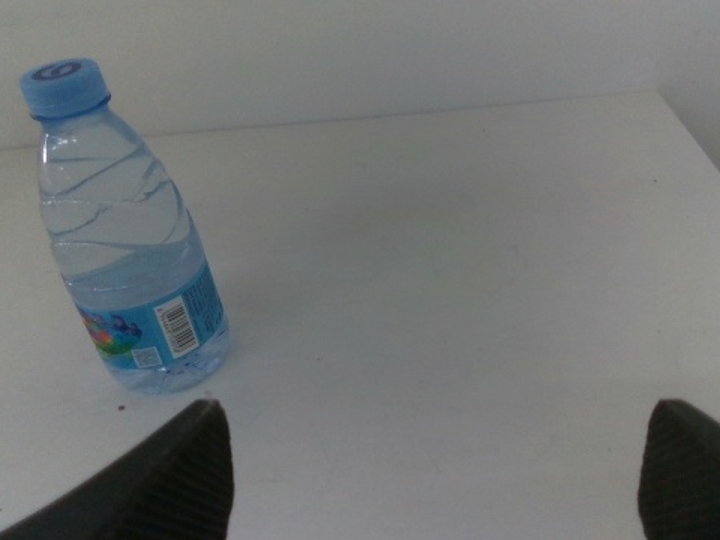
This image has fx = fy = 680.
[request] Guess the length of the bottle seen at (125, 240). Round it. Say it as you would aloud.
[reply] Sixteen centimetres.
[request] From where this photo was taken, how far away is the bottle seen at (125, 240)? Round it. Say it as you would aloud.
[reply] Thirty centimetres.
